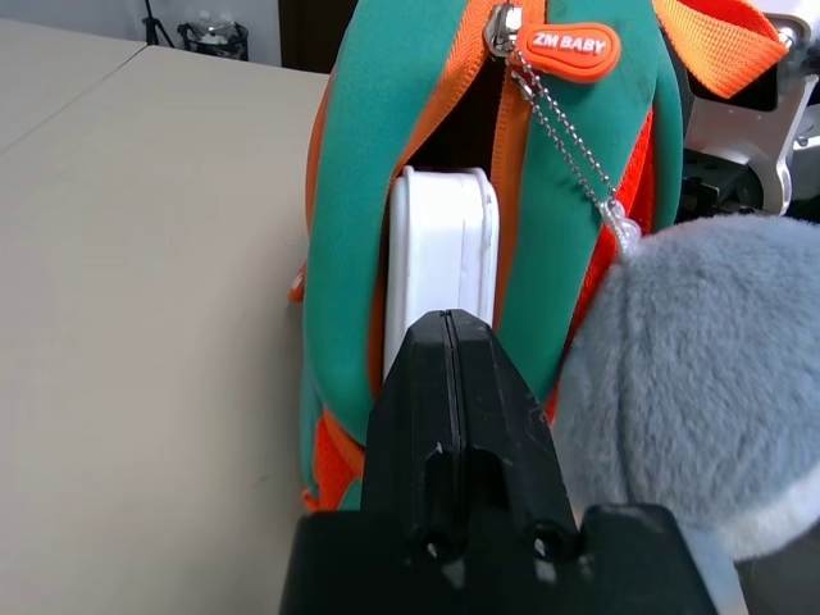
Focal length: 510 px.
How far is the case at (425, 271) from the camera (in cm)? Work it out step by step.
Physical size ≈ 3.1 cm
Edges: (388, 270), (496, 275)
Apparent size = √((496 - 388)² + (275 - 270)²) = 108 px
Distance from the camera = focal length · physical size / apparent size = 510 · 3.1 / 108 = 14.6 cm
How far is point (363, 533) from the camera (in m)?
0.062
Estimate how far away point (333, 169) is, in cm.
14.4
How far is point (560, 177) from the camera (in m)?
0.139
